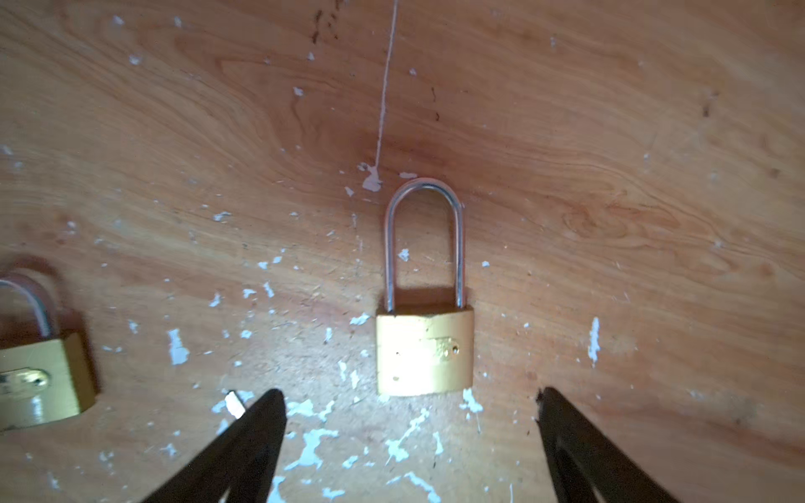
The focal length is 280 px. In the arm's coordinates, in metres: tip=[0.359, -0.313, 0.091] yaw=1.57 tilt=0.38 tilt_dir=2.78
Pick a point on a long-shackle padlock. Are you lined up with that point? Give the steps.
Long-shackle padlock: pixel (424, 353)
Where the gripper would land: (390, 327)
Offset right in the picture ≈ 0.018 m
Offset up in the picture ≈ -0.014 m
Picture right, in the arm's axes = (cos(yaw), sin(yaw)) = (cos(1.57), sin(1.57)) = (0.001, 1.000)
Picture up, in the arm's axes = (-sin(yaw), cos(yaw)) = (-1.000, 0.001)
Move = offset right × picture right + offset up × picture up = 0.018 × (0.001, 1.000) + (-0.014) × (-1.000, 0.001) = (0.014, 0.018) m
New position = tip + move = (0.359, -0.313) + (0.014, 0.018) = (0.373, -0.295) m
Length of the move = √(0.014² + 0.018²) = 0.023 m
Lined up (within 0.02 m)? 0.023 ≥ 0.02, so no
